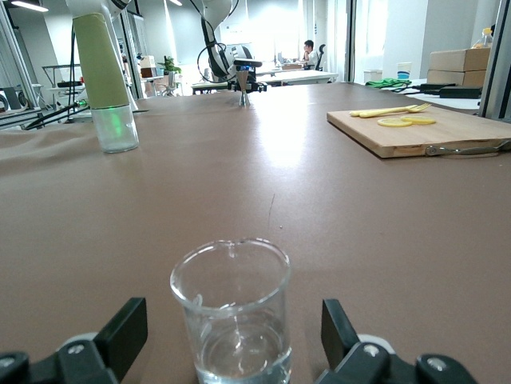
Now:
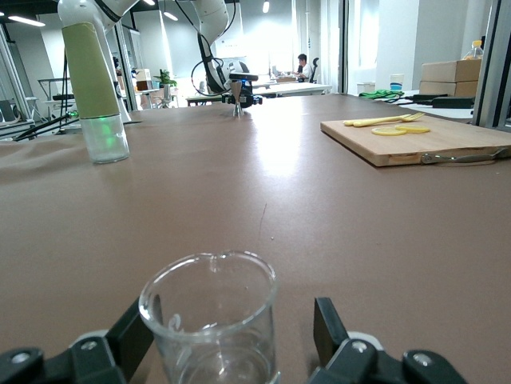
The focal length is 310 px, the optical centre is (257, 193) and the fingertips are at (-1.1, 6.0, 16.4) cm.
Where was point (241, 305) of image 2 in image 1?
[257, 287]
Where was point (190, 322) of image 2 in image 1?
[212, 301]
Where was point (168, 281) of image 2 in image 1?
[193, 264]
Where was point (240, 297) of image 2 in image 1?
[256, 280]
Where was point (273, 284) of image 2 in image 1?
[287, 269]
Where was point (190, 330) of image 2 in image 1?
[213, 306]
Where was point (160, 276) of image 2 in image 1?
[187, 260]
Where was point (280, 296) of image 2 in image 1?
[290, 280]
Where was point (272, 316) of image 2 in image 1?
[285, 298]
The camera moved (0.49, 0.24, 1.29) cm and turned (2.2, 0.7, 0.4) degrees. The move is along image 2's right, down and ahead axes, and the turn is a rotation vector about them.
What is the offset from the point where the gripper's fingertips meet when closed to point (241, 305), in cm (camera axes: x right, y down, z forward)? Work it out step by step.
Same point in image 1: (257, 287)
Lens distortion: small, but the parallax is too slight for a reliable depth
Estimated depth: about 17.5 cm
Right of the camera = (x - centre x) * depth / focal length = (241 - 257) * 17.5 / 310 = -0.9 cm
Down from the camera = (y - centre y) * depth / focal length = (305 - 193) * 17.5 / 310 = 6.3 cm
Offset = (right, down, depth) - fingertips = (-0.9, 6.3, 17.5) - (-1.1, 6.0, 16.4) = (0.2, 0.3, 1.1) cm
Between the fingers? maybe
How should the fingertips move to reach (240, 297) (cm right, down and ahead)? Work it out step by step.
Same point in image 1: (256, 280)
Lens distortion: small, but the parallax is too slight for a reliable depth
Estimated depth: about 17.6 cm
Right of the camera = (x - centre x) * depth / focal length = (240 - 257) * 17.6 / 310 = -1.0 cm
Down from the camera = (y - centre y) * depth / focal length = (297 - 193) * 17.6 / 310 = 5.9 cm
Offset = (right, down, depth) - fingertips = (-1.0, 5.9, 17.6) - (-1.1, 6.0, 16.4) = (0.1, -0.1, 1.2) cm
Between the fingers? maybe
